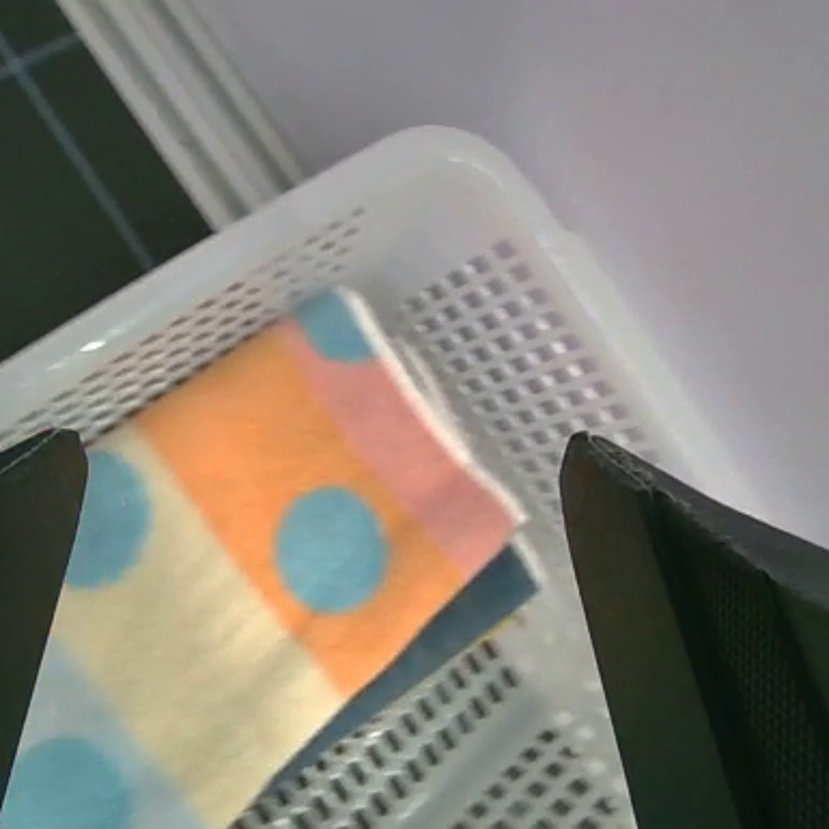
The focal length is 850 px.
What's the lateral misalignment of the folded polka-dot orange-and-cream terry towel @ [222, 599] relative to the jaws?
left: 0.036 m
How far is it, along the gripper's heading, from the fingertips to the folded polka-dot orange-and-cream terry towel @ [222, 599]?
0.044 m
